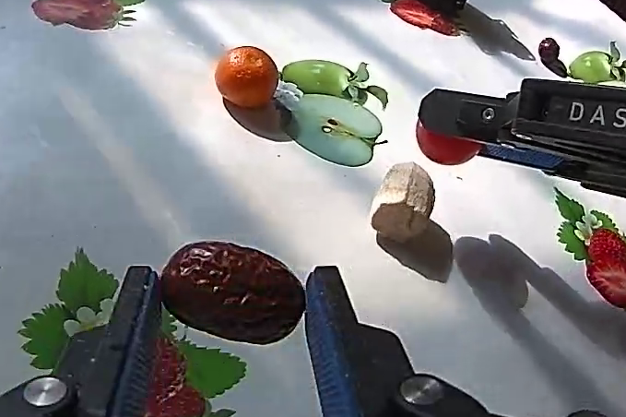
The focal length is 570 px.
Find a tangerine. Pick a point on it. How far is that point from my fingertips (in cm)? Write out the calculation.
Where the fingertips would meet: at (232, 281), depth ≈ 13.1 cm
Tangerine: at (243, 72), depth ≈ 29.2 cm
Forward = object depth − fingertip depth = 29.2 − 13.1 = 16.1 cm
Right of the fingertips ≈ 0.5 cm
Down from the fingertips ≈ -6.6 cm
Distance = √(forward² + right² + down²) = √(16.1² + 0.5² + (-6.6)²) = 17.4 cm
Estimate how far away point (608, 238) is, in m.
0.28
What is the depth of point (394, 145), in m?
0.31
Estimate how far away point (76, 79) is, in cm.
30.1
